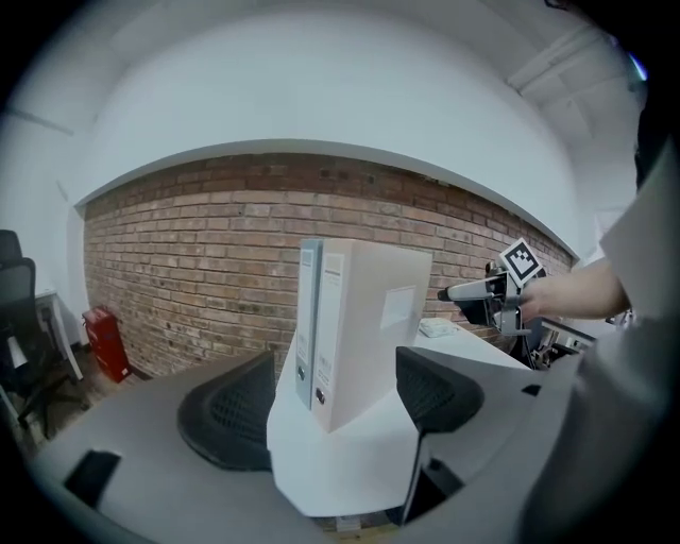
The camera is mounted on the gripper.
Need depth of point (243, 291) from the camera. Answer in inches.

around 25.1 in

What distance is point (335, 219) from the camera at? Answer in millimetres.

around 632 mm

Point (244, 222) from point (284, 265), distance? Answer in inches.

around 9.8 in

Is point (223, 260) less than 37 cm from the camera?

nope

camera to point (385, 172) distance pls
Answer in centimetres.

around 61.9 cm

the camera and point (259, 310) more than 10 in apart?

yep

